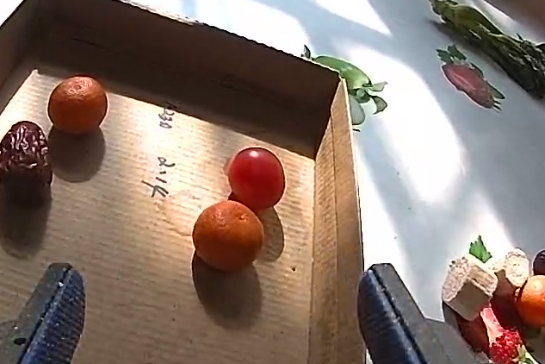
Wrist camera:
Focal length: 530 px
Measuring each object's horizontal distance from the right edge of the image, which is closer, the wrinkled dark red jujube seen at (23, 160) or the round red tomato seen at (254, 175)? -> the round red tomato
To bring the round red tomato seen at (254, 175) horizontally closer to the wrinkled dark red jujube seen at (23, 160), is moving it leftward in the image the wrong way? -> no
